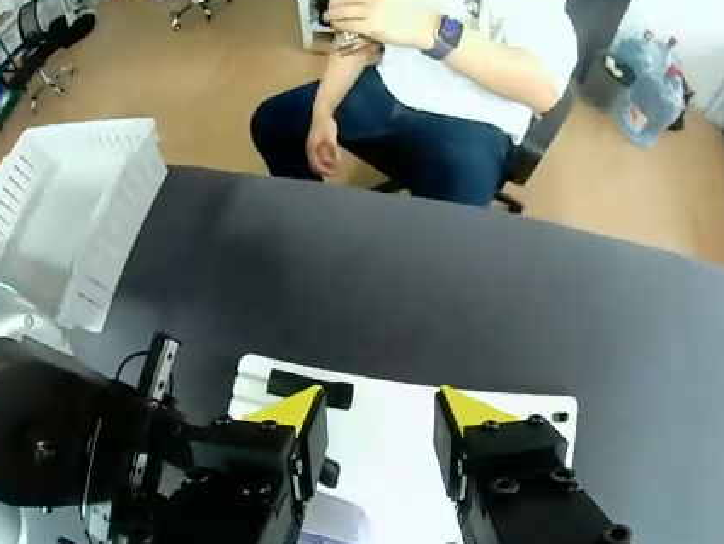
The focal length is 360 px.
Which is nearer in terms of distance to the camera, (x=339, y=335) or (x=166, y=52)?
(x=339, y=335)

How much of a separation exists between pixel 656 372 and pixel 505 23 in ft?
1.74

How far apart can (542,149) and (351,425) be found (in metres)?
0.66

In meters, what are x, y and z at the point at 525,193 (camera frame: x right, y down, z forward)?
(0.622, -0.300, 1.259)

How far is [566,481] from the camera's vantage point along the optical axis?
6.1 centimetres

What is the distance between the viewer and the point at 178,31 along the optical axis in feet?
6.20

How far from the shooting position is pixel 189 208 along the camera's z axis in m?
0.37

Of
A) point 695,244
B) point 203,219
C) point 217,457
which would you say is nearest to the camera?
point 217,457

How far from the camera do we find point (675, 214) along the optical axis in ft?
3.93

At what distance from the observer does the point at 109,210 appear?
29.6cm

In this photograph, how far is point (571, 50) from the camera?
16.79 inches

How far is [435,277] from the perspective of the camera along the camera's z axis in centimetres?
32.7

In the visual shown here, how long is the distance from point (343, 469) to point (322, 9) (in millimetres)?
1940

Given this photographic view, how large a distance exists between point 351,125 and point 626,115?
1.54 metres

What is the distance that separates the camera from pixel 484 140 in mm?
685

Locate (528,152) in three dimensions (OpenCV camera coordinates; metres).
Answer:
(0.345, -0.250, 0.668)

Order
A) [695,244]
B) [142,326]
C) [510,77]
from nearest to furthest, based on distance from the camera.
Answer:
[142,326]
[510,77]
[695,244]

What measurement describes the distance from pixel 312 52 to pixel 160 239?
67.96 inches

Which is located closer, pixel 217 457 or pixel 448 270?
pixel 217 457

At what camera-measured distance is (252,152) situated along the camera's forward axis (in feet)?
4.54

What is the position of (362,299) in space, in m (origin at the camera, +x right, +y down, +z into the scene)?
(0.000, 0.024, 0.321)

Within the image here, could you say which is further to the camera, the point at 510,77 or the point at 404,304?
the point at 510,77

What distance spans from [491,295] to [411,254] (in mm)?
84
